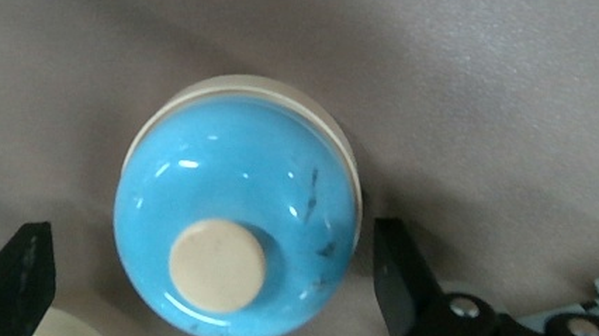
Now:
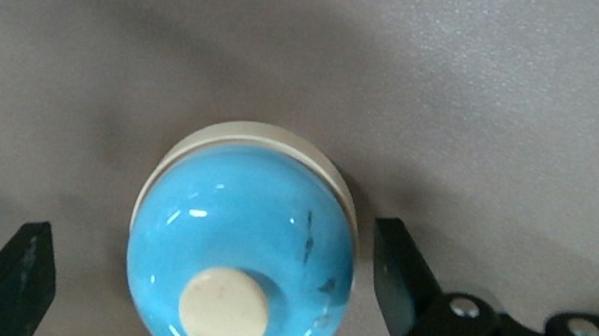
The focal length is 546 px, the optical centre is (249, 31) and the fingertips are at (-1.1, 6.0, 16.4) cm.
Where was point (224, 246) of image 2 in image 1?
[219, 198]
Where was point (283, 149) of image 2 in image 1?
[284, 102]
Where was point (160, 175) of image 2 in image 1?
[149, 130]
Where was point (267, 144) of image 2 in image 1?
[267, 95]
